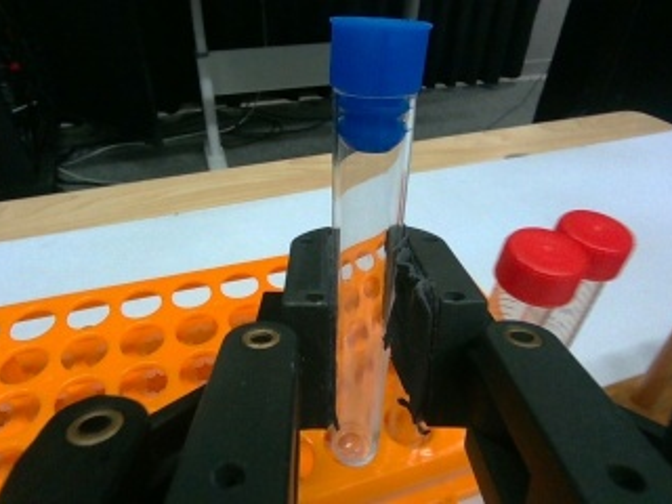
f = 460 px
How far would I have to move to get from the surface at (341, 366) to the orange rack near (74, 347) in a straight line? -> 14.6 centimeters
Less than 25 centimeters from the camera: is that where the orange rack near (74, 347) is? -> yes
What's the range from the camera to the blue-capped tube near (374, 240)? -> 7.5 centimeters
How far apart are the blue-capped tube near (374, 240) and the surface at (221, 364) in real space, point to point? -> 3.1 centimeters
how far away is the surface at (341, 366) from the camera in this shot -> 9.0 centimeters
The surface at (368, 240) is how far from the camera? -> 7.5 centimeters
